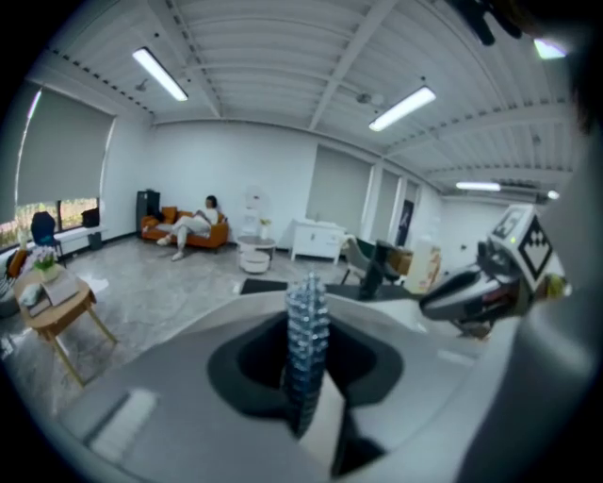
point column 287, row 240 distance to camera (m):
3.11
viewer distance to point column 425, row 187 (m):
3.38
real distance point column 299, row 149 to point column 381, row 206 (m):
2.49
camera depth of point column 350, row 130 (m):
2.49
